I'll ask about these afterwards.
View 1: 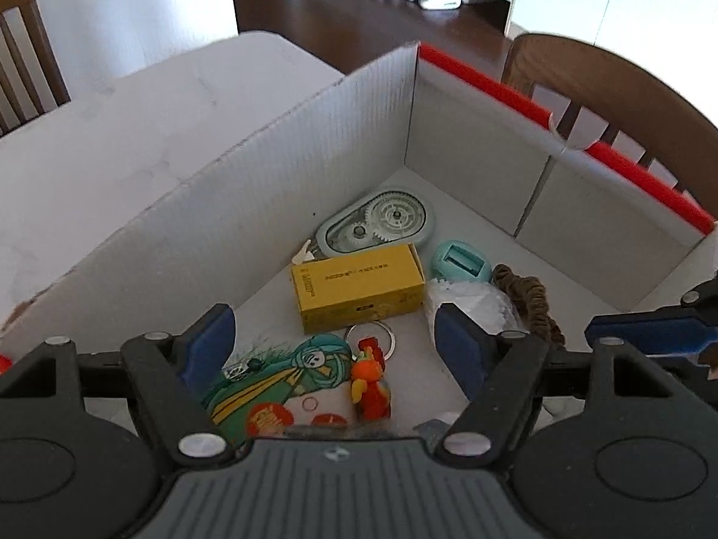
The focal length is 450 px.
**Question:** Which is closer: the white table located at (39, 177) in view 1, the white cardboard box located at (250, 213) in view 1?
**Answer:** the white cardboard box

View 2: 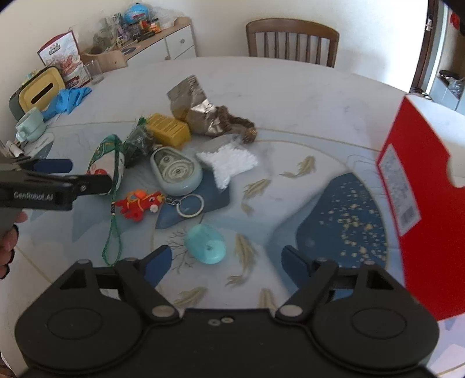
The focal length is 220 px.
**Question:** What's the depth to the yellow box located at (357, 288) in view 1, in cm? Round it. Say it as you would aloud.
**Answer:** twenty-four centimetres

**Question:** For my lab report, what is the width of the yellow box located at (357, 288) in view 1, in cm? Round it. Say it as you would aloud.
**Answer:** four centimetres

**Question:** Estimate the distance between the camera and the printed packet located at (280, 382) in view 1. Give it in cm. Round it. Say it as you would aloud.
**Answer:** twenty centimetres

